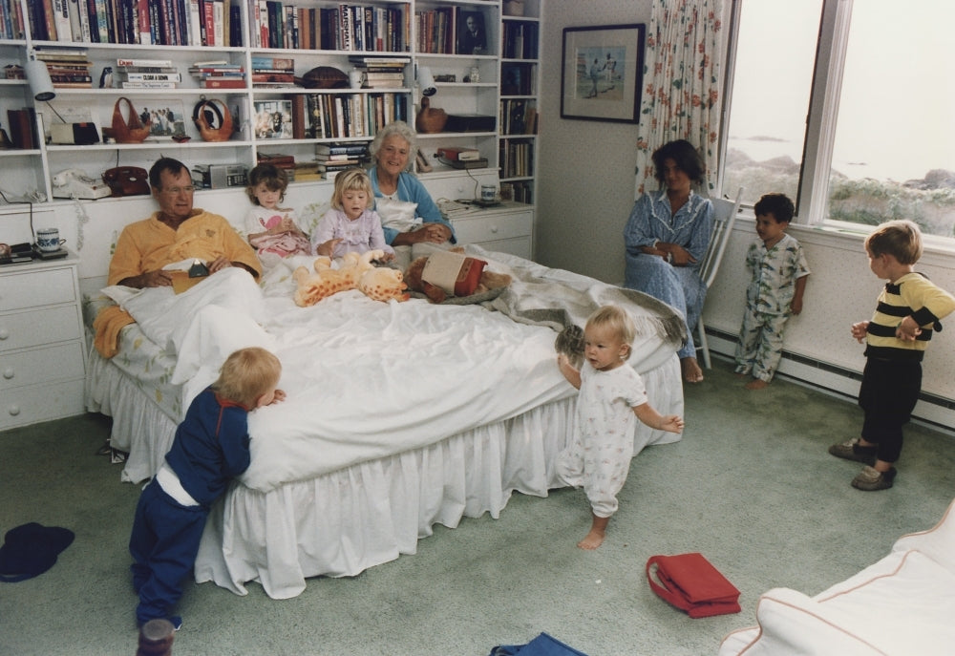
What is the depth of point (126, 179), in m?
3.678
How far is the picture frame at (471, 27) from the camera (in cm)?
488.7
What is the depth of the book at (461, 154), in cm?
496.9
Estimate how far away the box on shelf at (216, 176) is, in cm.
396.1
